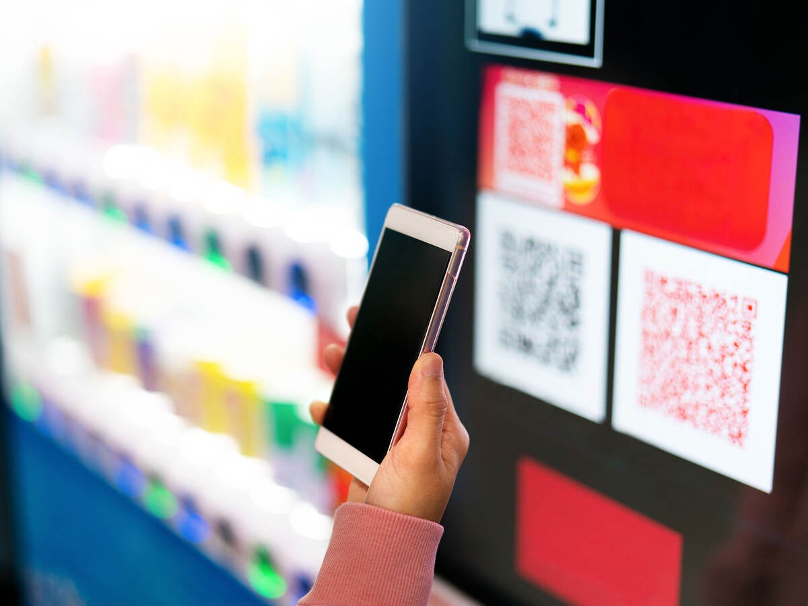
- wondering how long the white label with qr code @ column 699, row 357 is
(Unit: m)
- It's 0.135 m long.
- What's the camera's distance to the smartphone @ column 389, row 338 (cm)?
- I'd estimate 81.1 cm.
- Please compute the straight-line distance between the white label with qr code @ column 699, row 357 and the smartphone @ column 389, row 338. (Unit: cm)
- I get 17.0 cm.
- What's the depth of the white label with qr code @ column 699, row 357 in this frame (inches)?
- It's about 31.0 in away.
